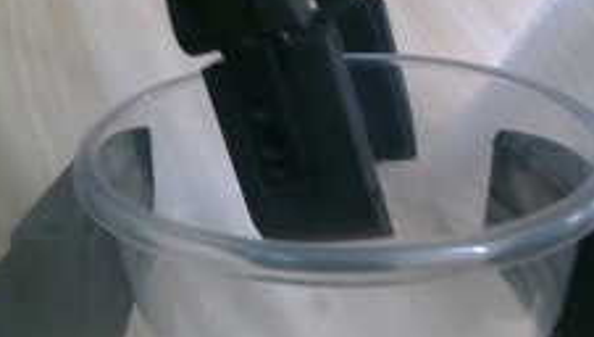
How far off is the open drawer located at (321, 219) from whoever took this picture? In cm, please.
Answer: open drawer not visible
How much distance separates the camera from the surface at (35, 259)? In cm, please.
Answer: 7.1 cm
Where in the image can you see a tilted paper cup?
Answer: tilted paper cup not visible
Where in the image can you see the cup?
Answer: (348, 254)
